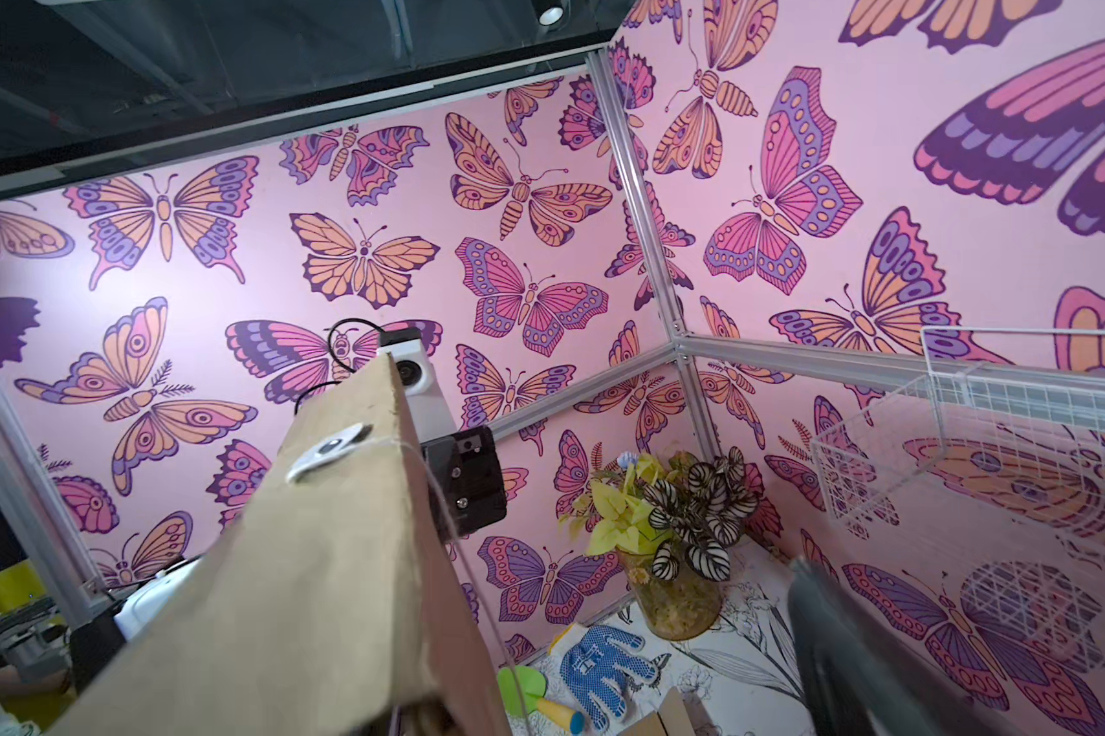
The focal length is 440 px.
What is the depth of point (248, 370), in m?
0.70
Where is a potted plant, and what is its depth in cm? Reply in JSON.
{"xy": [670, 513], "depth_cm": 63.2}
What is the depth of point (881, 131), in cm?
41.5
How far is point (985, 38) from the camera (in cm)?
32.5
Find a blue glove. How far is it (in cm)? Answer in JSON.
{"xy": [592, 650], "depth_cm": 75.6}
